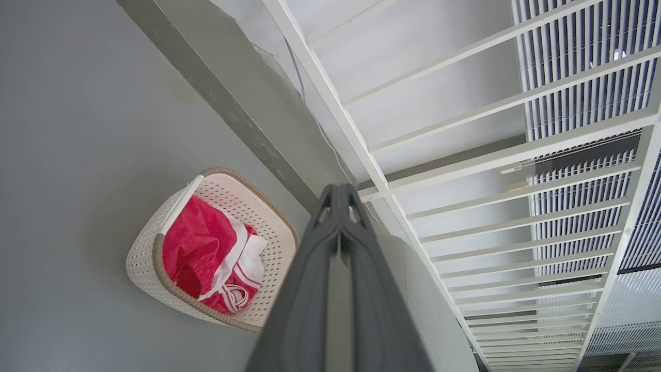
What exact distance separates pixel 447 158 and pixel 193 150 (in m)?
0.98

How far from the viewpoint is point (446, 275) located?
1391 millimetres

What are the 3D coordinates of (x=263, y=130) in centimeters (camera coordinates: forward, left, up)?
(70.2, 18.7, 13.2)

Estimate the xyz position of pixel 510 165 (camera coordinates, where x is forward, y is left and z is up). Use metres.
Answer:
(0.910, -0.660, 0.044)

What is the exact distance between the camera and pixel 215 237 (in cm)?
48.1

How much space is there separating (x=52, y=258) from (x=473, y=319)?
1907mm

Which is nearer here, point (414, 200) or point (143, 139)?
point (143, 139)

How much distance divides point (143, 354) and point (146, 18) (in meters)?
0.65

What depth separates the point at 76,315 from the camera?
324mm

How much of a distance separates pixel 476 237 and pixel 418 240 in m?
0.31

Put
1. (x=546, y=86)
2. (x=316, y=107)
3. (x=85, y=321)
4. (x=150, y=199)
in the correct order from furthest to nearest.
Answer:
1. (x=316, y=107)
2. (x=546, y=86)
3. (x=150, y=199)
4. (x=85, y=321)

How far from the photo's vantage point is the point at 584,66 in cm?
62.5

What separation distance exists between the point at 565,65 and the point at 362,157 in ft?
1.98

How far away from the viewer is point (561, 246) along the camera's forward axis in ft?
3.58

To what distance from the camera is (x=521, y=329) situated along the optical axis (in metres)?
1.47

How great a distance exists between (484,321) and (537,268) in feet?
1.73

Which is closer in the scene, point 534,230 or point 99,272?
point 99,272

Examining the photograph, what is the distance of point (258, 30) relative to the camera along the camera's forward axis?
0.79 m

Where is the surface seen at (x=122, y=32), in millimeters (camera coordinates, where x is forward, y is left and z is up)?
(501, 433, 302)

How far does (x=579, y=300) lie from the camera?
1.24 meters

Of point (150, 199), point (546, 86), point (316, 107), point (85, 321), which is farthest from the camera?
point (316, 107)

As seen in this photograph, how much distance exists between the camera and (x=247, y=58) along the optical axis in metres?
0.74
